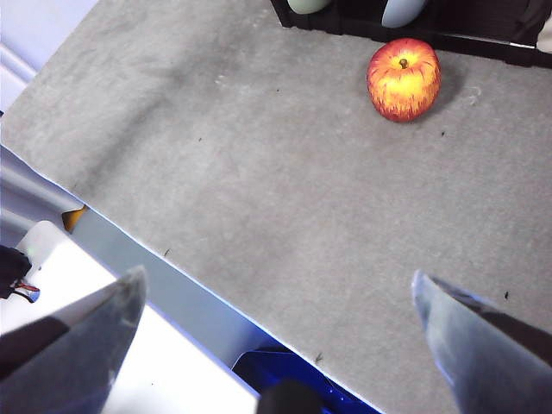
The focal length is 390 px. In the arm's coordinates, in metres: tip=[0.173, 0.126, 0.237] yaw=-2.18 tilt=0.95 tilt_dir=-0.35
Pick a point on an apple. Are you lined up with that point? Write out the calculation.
Apple: pixel (403, 75)
Going straight down, the gripper lands at: (373, 371)
Gap right in the image ≈ 0.064 m
Gap up in the image ≈ 0.241 m
Image right, in the arm's axes = (cos(yaw), sin(yaw)) = (cos(-2.18), sin(-2.18)) = (-0.572, -0.820)
Image up, in the arm's axes = (-sin(yaw), cos(yaw)) = (0.820, -0.572)
Move = gap right × image right + gap up × image up = 0.064 × (-0.572, -0.820) + 0.241 × (0.820, -0.572) = (0.161, -0.190) m
Target = tip + move = (0.173, 0.126) + (0.161, -0.190) = (0.334, -0.064) m
Distance to move = √(0.161² + (-0.190)²) = 0.249 m
Lined up (within 0.02 m)? 0.249 ≥ 0.02, so no
